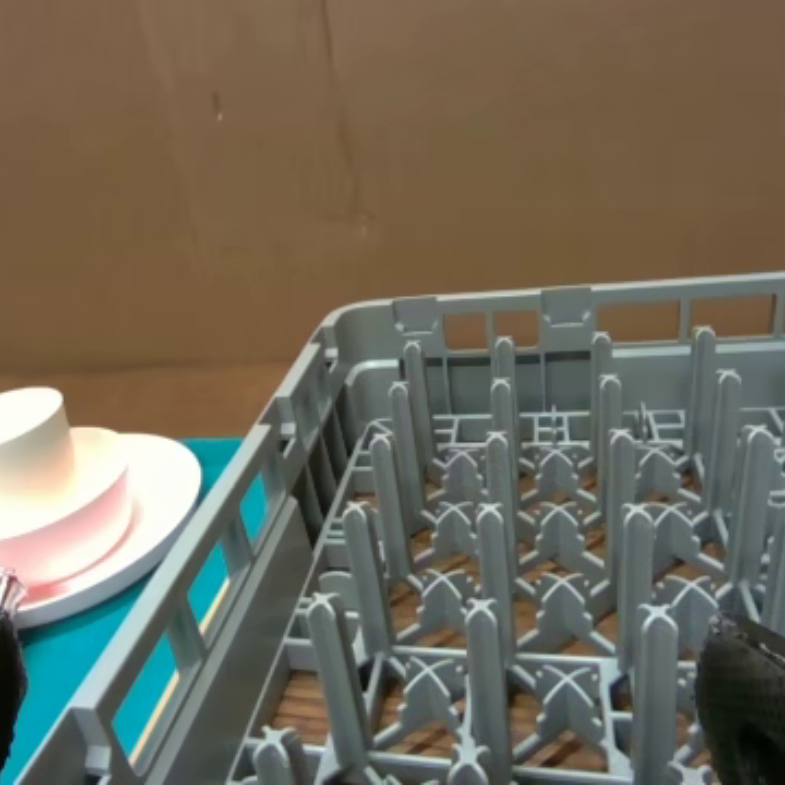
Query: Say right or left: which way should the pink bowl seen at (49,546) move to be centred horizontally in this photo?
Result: Right.
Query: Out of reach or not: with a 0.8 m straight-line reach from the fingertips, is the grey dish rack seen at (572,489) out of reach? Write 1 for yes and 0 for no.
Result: 0
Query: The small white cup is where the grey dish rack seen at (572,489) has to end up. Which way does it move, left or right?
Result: Left.
